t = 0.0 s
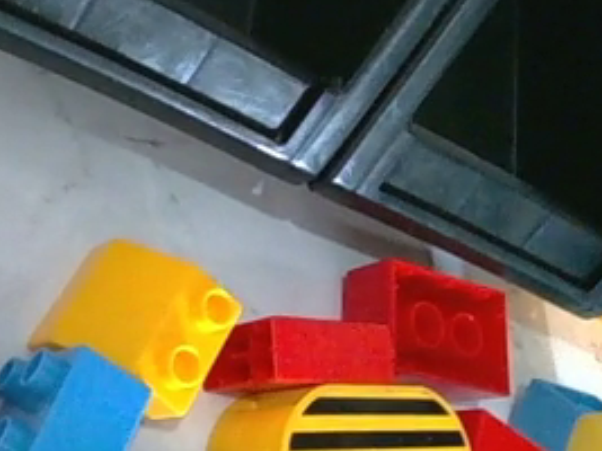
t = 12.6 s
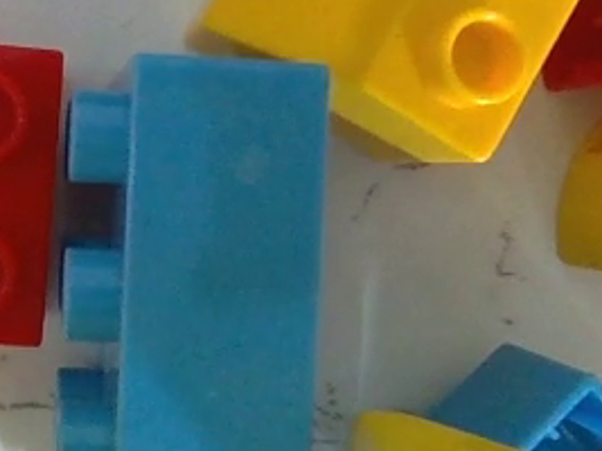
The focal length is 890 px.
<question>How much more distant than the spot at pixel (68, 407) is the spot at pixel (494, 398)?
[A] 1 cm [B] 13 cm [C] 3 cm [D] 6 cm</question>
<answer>[C]</answer>
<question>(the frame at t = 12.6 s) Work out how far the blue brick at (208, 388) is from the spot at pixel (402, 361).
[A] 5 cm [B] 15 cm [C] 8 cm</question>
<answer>[A]</answer>
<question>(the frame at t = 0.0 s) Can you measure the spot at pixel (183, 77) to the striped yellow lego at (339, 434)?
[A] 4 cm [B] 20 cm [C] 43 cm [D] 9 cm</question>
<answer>[D]</answer>
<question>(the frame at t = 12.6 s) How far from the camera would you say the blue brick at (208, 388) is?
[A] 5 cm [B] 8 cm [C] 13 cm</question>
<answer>[B]</answer>
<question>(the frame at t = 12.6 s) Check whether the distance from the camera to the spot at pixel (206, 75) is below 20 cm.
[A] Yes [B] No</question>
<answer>[A]</answer>
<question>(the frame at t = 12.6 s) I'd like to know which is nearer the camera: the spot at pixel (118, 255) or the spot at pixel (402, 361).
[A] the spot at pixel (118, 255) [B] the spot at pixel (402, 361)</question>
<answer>[A]</answer>
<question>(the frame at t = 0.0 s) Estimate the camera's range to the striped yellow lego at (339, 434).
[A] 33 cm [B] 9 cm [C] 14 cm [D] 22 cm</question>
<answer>[D]</answer>
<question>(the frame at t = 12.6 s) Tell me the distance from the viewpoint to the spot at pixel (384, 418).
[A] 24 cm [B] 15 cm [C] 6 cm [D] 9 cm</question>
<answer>[D]</answer>
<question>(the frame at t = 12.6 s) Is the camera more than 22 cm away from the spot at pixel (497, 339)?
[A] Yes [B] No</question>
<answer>[B]</answer>
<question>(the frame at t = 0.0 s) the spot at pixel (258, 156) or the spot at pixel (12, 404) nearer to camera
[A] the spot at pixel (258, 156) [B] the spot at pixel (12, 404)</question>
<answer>[B]</answer>
